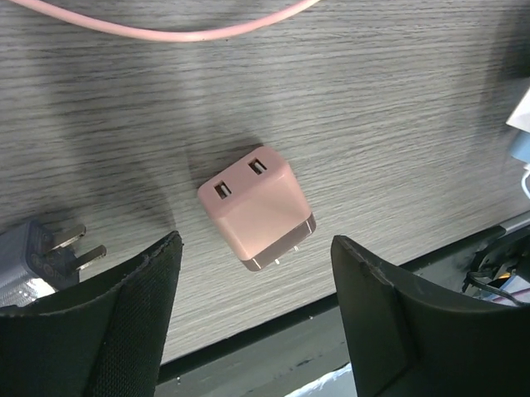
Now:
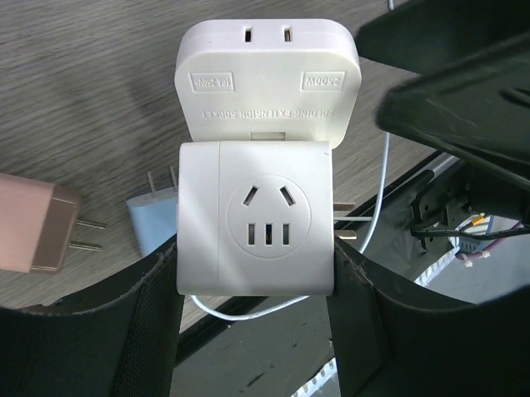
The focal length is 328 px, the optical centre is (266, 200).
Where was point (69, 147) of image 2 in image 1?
[299, 135]
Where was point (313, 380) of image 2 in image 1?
[336, 370]
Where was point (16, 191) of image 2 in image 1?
[272, 184]
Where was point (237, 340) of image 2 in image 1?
[310, 330]
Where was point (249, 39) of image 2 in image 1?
moved
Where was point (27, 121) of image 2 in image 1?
[283, 99]
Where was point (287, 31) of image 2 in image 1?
moved
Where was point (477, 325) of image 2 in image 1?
on the gripper
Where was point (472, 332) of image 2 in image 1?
on the gripper
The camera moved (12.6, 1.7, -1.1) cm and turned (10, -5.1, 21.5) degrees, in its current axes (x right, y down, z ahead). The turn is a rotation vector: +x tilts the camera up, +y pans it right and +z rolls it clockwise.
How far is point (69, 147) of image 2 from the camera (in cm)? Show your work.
In image 1: (299, 135)
Lens distortion: small
Corrected for the turn = (299, 135) rotated by (-10, 5.1, -21.5) degrees = (312, 179)
Shift in x = 312 - 69 = 243 px
Pixels from centre = 312 - 266 = 46 px
Depth = (focal length * move right - pixels from centre * move ahead) / shift = (328 * 12.6 - 46 * (-1.1)) / 243 = (4132.8 - (-50.6)) / 243 = 4183.4 / 243 = 17.2 cm
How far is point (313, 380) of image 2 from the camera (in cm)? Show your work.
In image 1: (336, 370)
Lens distortion: small
Corrected for the turn = (336, 370) rotated by (-10, 5.1, -21.5) degrees = (454, 406)
Shift in x = 454 - 313 = 141 px
Pixels from centre = 454 - 266 = 188 px
Depth = (focal length * move right - pixels from centre * move ahead) / shift = (328 * 12.6 - 188 * (-1.1)) / 141 = (4132.8 - (-206.8)) / 141 = 4339.6 / 141 = 30.8 cm
